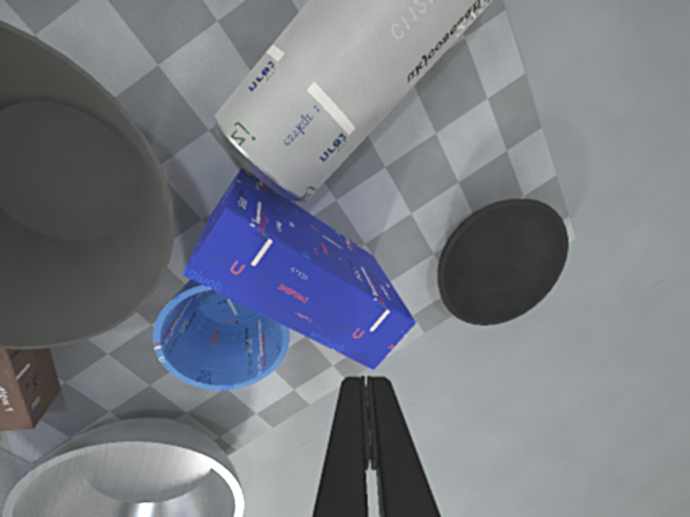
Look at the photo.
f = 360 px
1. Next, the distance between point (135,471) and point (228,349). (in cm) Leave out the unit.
13.3
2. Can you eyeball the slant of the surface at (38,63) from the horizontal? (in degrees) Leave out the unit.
63
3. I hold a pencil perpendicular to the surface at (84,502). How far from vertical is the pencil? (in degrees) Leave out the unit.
49
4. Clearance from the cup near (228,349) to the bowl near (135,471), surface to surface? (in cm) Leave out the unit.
4.9
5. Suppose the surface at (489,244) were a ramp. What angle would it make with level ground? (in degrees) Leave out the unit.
0
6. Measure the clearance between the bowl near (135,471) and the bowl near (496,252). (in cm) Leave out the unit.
16.6
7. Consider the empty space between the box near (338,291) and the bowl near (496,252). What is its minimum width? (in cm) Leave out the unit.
3.4
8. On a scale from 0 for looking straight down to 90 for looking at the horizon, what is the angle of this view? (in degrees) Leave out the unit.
27
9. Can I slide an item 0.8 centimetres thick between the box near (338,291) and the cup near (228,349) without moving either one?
nope
